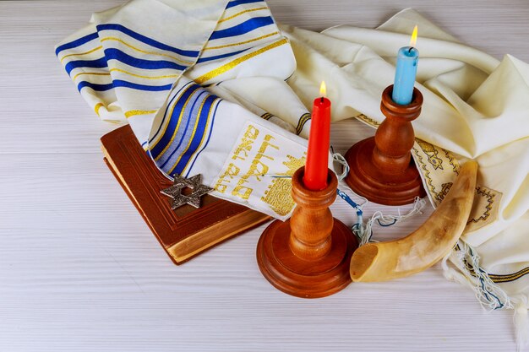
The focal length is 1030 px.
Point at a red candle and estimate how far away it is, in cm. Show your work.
Position in the image: (319, 143)
Endpoints: (314, 190), (324, 82)
Apparent span = √((324 − 314)² + (190 − 82)²) = 108 px
Actual span ≈ 12.4 cm
Depth = focal length × actual span / apparent span = 1030 × 12.4 / 108 = 118.3 cm
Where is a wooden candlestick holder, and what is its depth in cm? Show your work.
Position in the image: (308, 244)
Endpoints: (301, 296), (328, 171)
Apparent span = √((328 − 301)² + (296 − 171)²) = 128 px
Actual span ≈ 16.2 cm
Depth = focal length × actual span / apparent span = 1030 × 16.2 / 128 = 130.4 cm
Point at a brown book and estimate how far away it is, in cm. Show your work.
Position in the image: (157, 206)
Endpoints: (101, 147), (225, 240)
Apparent span = √((225 − 101)² + (240 − 147)²) = 155 px
Actual span ≈ 20.7 cm
Depth = focal length × actual span / apparent span = 1030 × 20.7 / 155 = 137.6 cm
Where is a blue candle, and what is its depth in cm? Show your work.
Position in the image: (406, 73)
Endpoints: (400, 104), (415, 26)
Apparent span = √((415 − 400)² + (104 − 26)²) = 79 px
Actual span ≈ 10.0 cm
Depth = focal length × actual span / apparent span = 1030 × 10.0 / 79 = 130.4 cm
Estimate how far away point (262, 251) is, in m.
1.336
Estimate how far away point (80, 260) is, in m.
1.355
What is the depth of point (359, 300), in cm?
129.6
